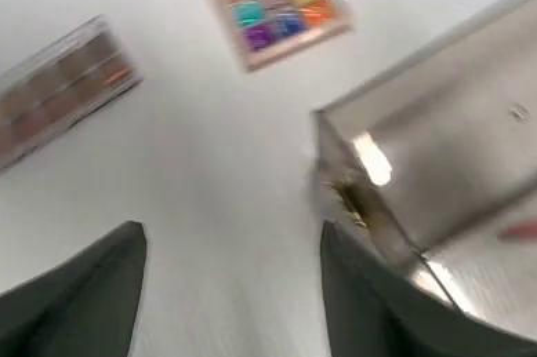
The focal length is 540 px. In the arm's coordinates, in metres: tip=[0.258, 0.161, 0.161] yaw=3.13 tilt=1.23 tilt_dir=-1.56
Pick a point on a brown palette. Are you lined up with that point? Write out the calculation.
Brown palette: pixel (20, 112)
Going straight down, the gripper lands at: (266, 300)
Gap right in the picture ≈ -0.152 m
Gap up in the picture ≈ 0.115 m
Picture right, in the arm's axes = (cos(yaw), sin(yaw)) = (cos(3.13), sin(3.13)) = (-1.000, 0.012)
Picture up, in the arm's axes = (-sin(yaw), cos(yaw)) = (-0.012, -1.000)
Move = gap right × picture right + gap up × picture up = -0.152 × (-1.000, 0.012) + 0.115 × (-0.012, -1.000) = (0.151, -0.117) m
New position = tip + move = (0.258, 0.161) + (0.151, -0.117) = (0.409, 0.044) m
Distance to move = √(0.151² + (-0.117)²) = 0.191 m
Lined up (within 0.02 m)? 0.191 ≥ 0.02, so no
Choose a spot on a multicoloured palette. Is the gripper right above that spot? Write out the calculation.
Multicoloured palette: pixel (279, 6)
Going straight down, the gripper lands at: (266, 300)
Gap right in the picture ≈ 0.009 m
Gap up in the picture ≈ 0.180 m
Picture right, in the arm's axes = (cos(yaw), sin(yaw)) = (cos(3.13), sin(3.13)) = (-1.000, 0.012)
Picture up, in the arm's axes = (-sin(yaw), cos(yaw)) = (-0.012, -1.000)
Move = gap right × picture right + gap up × picture up = 0.009 × (-1.000, 0.012) + 0.180 × (-0.012, -1.000) = (-0.011, -0.180) m
New position = tip + move = (0.258, 0.161) + (-0.011, -0.180) = (0.247, -0.019) m
Distance to move = √((-0.011)² + (-0.180)²) = 0.180 m
Lined up (within 0.02 m)? 0.180 ≥ 0.02, so no
